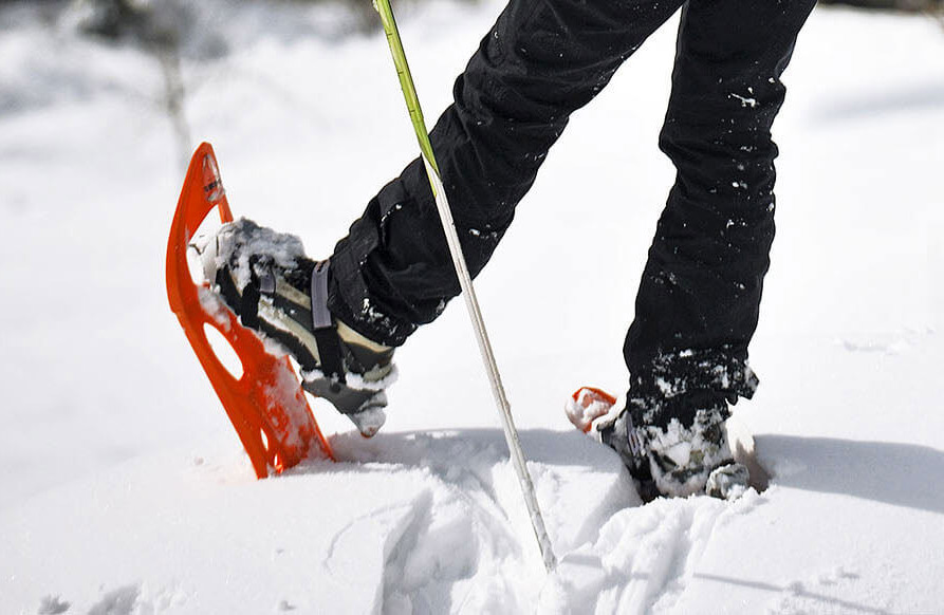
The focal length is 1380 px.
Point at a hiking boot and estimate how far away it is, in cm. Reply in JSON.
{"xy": [298, 318], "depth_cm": 147.1}
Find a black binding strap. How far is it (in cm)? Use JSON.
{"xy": [325, 324], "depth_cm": 146.0}
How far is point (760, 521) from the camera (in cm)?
130.1
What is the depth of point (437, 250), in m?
1.384
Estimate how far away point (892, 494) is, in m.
1.328
